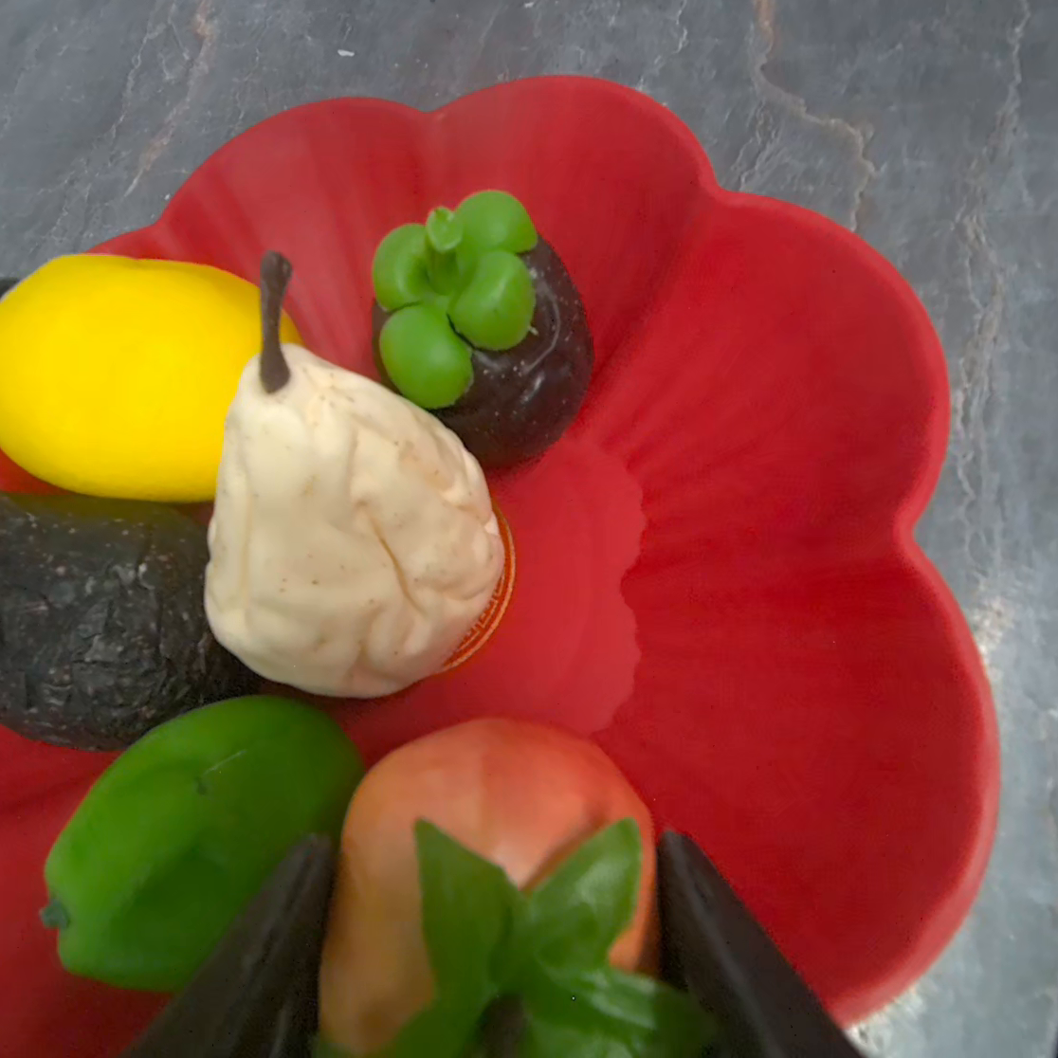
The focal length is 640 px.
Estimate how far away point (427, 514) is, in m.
0.126
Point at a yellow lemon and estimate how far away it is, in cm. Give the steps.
Location: (95, 373)
Edges: (93, 495), (116, 257)
Apparent span = sqrt((116 - 93)**2 + (495 - 257)**2) = 239 px
Real span ~ 5.5 cm
Distance = focal length * real span / apparent span = 640 * 5.5 / 239 = 14.7 cm
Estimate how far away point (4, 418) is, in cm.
15.2
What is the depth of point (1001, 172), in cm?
19.9
